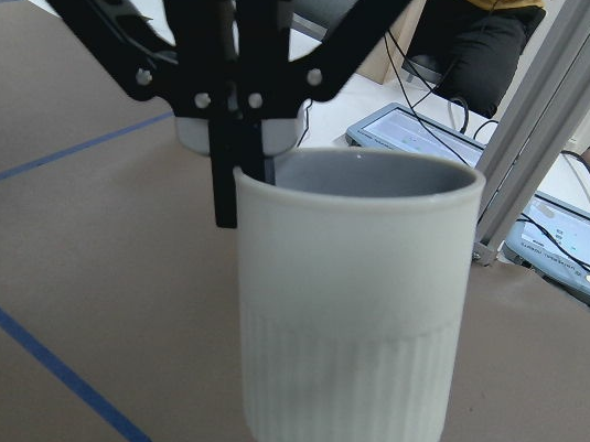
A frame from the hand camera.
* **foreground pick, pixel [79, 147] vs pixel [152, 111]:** Pixel [79, 147]
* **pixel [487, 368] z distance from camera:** 45 centimetres
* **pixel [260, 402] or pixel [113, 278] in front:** Pixel [260, 402]
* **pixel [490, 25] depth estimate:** 142 centimetres
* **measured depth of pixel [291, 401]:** 21 centimetres
